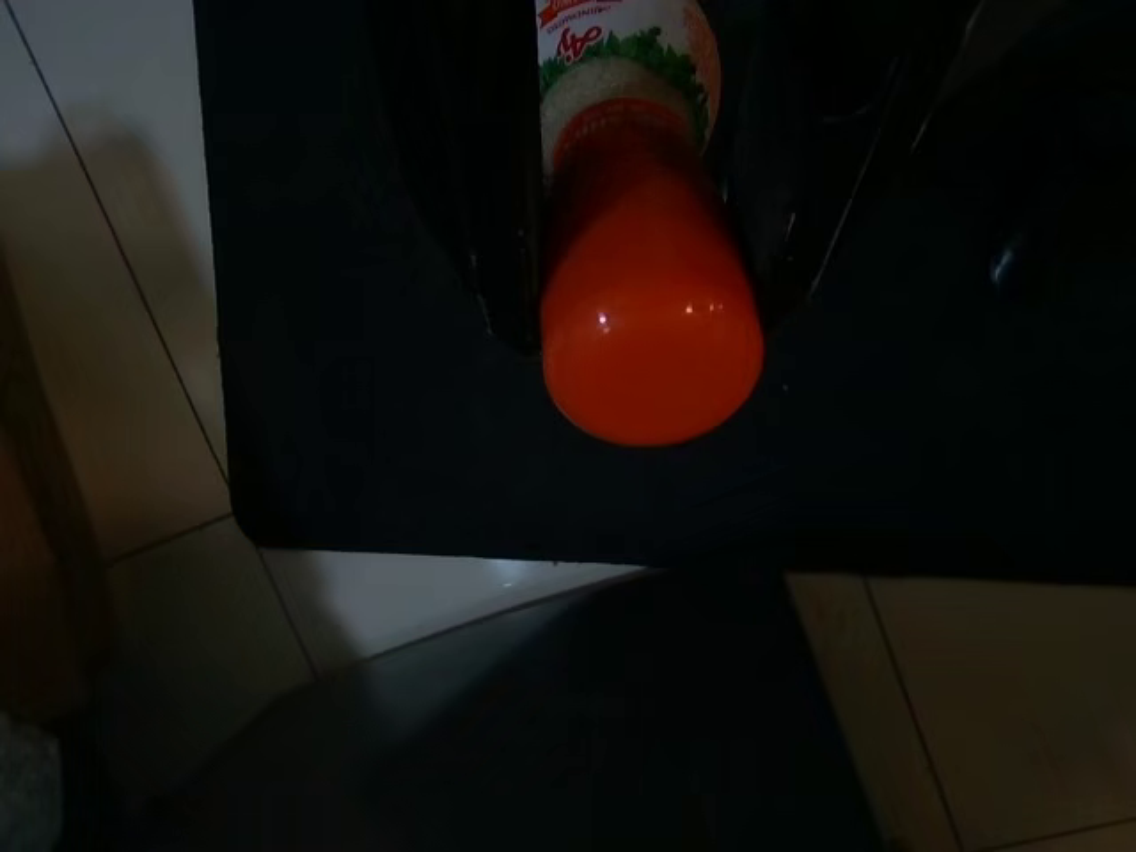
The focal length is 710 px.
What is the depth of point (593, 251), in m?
0.08
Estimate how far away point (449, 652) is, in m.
0.69
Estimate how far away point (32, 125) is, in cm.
69.9
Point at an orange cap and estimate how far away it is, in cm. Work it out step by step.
Location: (648, 315)
Opposite edges: (547, 284), (748, 284)
Size in the image = 748 − 547 = 201 px
True size ≈ 2.2 cm
Distance = focal length × true size / size in the image = 710 × 2.2 / 201 = 7.8 cm
